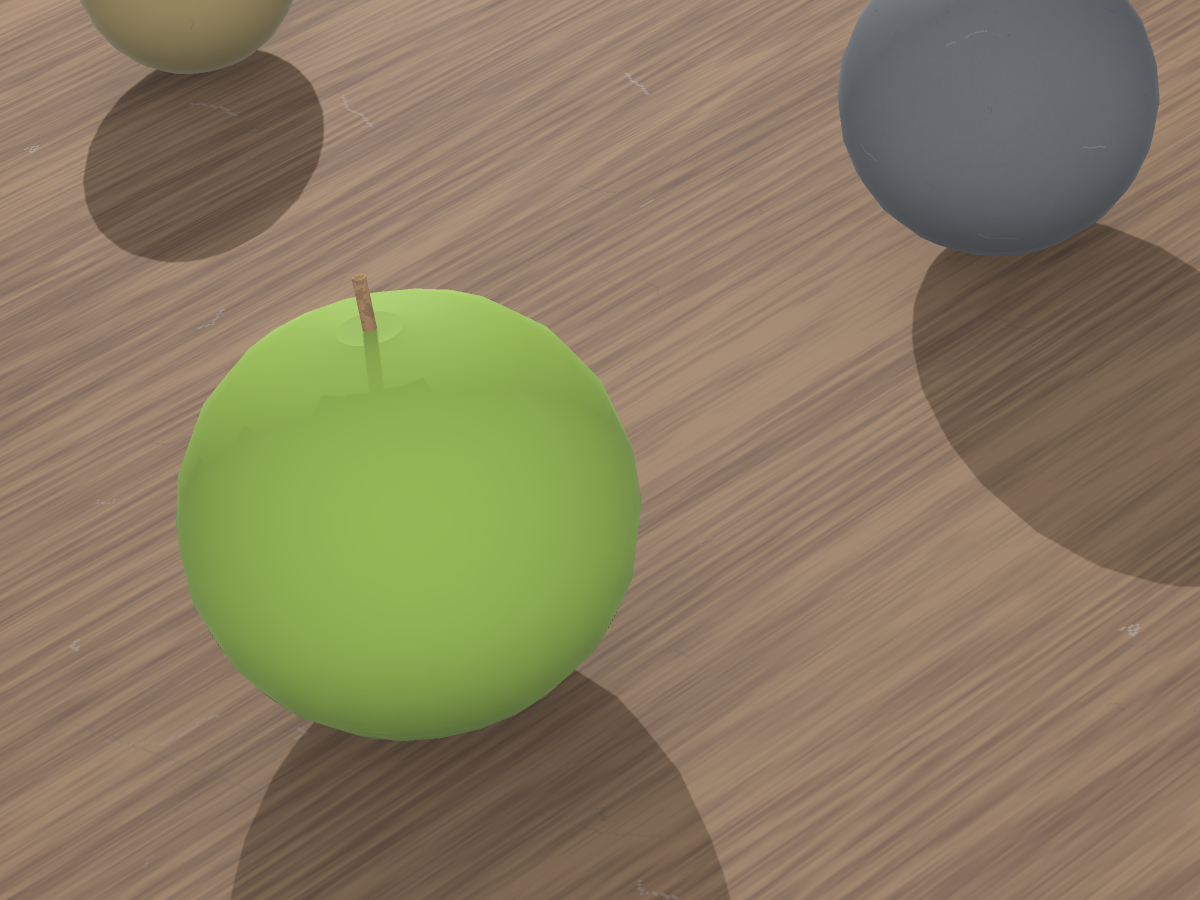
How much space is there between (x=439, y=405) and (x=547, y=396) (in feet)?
0.07

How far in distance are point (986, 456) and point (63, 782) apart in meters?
0.19

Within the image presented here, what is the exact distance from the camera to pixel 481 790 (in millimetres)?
629

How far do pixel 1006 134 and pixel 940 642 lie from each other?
0.12 meters

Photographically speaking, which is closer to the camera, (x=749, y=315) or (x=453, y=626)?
(x=453, y=626)

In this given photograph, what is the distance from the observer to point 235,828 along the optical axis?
0.63 meters

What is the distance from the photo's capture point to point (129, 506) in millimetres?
730

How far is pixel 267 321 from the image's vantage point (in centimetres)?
78.9

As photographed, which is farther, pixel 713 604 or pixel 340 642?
pixel 713 604

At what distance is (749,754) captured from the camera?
62.6cm

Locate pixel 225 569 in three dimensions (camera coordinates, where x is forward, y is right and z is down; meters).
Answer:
(0.613, -0.064, 0.020)

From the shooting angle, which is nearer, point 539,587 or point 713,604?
point 539,587

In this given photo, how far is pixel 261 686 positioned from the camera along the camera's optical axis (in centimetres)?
62.7

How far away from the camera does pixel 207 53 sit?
885 millimetres

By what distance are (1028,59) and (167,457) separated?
0.19 meters

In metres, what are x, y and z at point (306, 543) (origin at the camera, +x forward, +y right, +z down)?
(0.601, -0.049, 0.016)

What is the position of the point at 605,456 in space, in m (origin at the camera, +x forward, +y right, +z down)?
(0.620, 0.001, 0.001)

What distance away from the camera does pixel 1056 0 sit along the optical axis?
0.72 metres

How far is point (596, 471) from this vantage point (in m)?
0.62

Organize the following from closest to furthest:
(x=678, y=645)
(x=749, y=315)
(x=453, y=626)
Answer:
(x=453, y=626) → (x=678, y=645) → (x=749, y=315)

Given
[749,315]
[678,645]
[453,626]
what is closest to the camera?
[453,626]

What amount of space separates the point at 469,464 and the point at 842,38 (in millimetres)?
296
